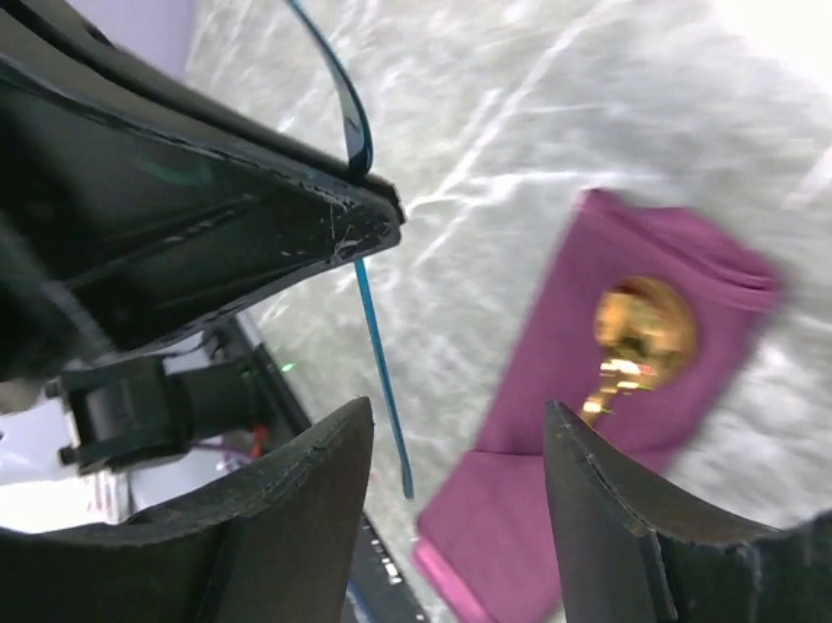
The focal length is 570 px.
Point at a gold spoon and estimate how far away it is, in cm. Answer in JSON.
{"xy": [645, 326], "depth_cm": 21.1}
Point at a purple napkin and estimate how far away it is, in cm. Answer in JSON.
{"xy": [484, 549], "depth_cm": 29.9}
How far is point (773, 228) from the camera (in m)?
0.202
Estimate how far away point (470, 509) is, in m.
0.305
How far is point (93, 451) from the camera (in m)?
0.393
